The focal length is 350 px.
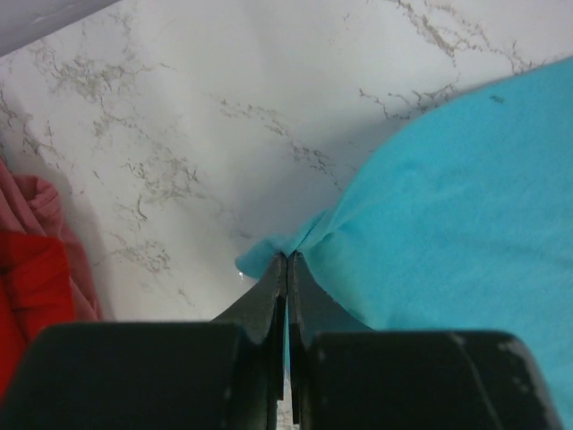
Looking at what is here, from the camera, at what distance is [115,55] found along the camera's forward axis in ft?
0.617

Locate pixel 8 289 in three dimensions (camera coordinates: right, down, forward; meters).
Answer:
(-0.126, 0.033, 0.154)

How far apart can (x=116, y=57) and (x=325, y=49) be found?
0.113m

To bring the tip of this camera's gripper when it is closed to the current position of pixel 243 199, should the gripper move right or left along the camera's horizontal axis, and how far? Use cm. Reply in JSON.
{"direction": "left", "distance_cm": 2.6}

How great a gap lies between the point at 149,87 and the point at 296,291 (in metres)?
0.152

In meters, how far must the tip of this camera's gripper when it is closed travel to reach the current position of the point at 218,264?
0.065

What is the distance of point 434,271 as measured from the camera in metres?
0.218

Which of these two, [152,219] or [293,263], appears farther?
[152,219]

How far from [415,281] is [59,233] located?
0.669ft

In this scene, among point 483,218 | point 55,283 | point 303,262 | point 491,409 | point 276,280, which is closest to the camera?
point 491,409

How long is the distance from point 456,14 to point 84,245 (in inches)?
9.62

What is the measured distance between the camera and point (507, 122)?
0.202 meters

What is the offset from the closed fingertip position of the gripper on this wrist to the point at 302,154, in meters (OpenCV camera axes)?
(0.007, -0.053, 0.047)

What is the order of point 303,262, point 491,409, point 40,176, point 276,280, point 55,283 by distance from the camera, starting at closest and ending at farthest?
point 491,409 → point 276,280 → point 303,262 → point 55,283 → point 40,176

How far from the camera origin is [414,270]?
218 millimetres

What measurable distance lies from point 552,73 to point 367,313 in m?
0.174

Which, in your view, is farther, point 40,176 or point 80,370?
point 40,176

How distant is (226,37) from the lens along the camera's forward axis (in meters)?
0.189

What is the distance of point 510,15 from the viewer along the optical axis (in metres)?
0.193

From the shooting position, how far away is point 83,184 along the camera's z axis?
19.4 cm

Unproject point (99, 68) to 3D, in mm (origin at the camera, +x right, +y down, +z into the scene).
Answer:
(-104, -80, 188)

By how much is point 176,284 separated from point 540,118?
0.753 ft

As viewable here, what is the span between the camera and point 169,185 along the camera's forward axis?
195 millimetres

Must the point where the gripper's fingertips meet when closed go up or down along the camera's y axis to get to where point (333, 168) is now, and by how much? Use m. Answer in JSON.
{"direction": "up", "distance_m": 0.045}

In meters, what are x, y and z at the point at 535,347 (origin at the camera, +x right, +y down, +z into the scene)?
(0.153, 0.082, 0.218)

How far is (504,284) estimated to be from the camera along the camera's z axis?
0.217 m
